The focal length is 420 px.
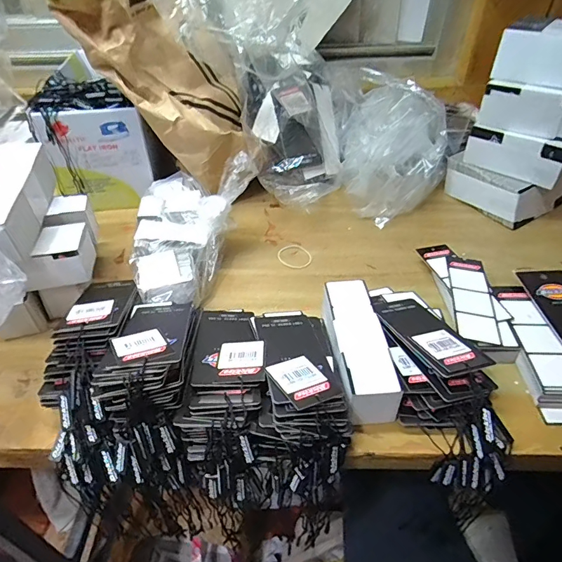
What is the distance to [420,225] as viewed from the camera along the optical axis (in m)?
0.537

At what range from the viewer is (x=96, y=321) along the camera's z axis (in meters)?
0.330

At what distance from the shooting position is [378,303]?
0.407 metres

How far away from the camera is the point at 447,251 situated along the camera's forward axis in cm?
45.7

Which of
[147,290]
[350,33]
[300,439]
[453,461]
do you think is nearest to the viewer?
[300,439]

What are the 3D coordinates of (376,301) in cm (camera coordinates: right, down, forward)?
(9.3, 2.0, 41.1)

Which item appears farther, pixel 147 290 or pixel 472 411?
pixel 147 290

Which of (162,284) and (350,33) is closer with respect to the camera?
(162,284)

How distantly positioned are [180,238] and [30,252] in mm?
138

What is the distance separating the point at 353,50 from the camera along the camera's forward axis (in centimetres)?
75.1

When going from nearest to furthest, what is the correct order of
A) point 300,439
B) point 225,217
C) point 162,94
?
point 300,439, point 225,217, point 162,94

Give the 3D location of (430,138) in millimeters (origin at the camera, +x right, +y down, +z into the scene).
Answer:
(178, -170, 503)

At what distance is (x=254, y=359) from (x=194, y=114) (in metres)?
0.321

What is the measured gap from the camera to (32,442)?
320 millimetres

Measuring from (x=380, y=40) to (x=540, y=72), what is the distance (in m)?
0.361

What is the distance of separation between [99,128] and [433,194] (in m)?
0.444

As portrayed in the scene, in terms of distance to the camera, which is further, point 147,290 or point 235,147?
point 235,147

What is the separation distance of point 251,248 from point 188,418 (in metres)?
0.253

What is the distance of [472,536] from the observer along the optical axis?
1.670ft

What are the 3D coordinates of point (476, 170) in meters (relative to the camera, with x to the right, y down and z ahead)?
(0.251, -0.142, 0.541)

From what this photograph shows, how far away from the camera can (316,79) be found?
0.588 meters

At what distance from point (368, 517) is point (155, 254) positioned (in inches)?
14.40

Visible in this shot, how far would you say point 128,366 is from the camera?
27.7 cm
